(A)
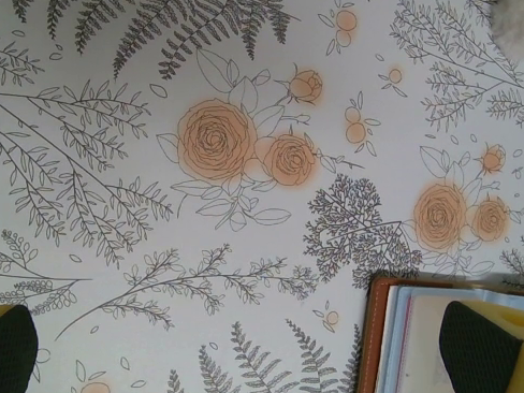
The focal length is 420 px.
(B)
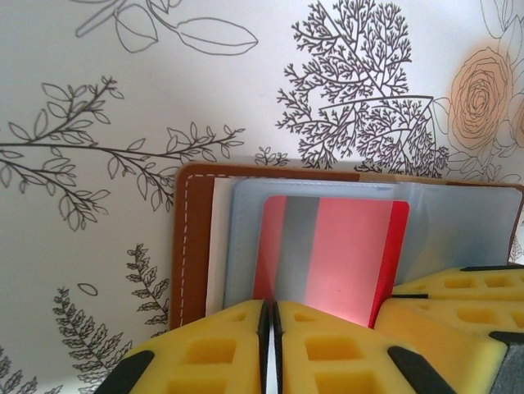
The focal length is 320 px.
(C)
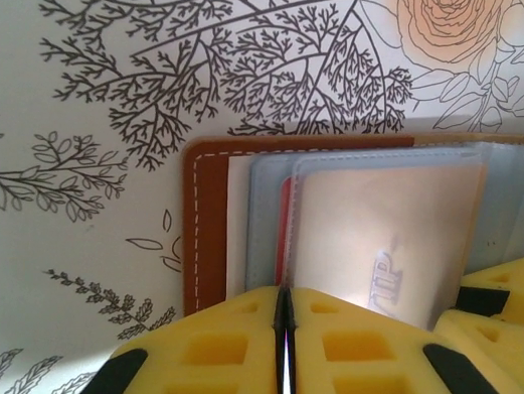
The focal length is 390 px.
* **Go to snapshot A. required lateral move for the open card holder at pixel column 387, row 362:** right
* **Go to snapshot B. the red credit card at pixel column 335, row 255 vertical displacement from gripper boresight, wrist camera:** up 1.2 cm
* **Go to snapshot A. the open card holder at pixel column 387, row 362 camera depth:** 23.0 cm
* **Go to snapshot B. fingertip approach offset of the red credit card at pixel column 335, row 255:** 1.4 cm
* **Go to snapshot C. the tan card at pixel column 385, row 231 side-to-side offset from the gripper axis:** right 2.5 cm
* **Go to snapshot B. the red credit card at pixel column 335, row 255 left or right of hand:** right
